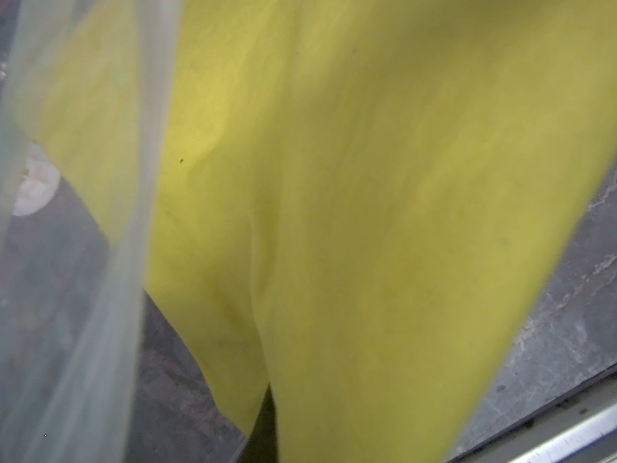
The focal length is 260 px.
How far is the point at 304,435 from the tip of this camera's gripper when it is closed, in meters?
0.037

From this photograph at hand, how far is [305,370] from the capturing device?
0.449 feet

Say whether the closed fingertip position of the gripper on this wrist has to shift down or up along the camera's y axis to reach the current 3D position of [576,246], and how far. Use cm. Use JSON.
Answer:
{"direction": "up", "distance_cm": 4.0}

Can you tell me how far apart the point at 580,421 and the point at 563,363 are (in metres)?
0.027

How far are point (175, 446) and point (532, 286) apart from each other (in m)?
0.220

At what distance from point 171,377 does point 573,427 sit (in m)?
0.220

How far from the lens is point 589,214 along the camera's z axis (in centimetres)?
15.2

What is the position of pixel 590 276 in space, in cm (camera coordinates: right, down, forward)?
(15.6, 2.3, 14.8)

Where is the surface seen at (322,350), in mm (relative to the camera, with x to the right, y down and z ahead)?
(7, 59, 140)

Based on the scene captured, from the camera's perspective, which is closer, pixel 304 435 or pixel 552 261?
pixel 304 435

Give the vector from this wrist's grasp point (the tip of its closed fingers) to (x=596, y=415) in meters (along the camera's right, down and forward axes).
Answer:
(0.151, 0.041, 0.043)

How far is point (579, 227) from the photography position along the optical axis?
0.497 ft

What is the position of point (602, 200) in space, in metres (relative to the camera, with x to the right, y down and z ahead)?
(0.170, -0.017, 0.153)

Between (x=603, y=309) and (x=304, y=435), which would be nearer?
(x=304, y=435)

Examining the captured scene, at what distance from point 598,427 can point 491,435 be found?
53 millimetres

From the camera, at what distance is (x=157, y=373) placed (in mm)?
156

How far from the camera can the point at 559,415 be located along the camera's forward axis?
141mm

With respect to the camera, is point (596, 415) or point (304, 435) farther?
point (596, 415)

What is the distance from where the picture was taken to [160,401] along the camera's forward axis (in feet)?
0.504

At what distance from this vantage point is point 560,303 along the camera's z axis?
147mm

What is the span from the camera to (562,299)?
5.79 inches

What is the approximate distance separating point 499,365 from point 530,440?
0.036 metres

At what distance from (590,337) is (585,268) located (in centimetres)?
3.4

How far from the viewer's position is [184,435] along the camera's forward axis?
5.90 inches
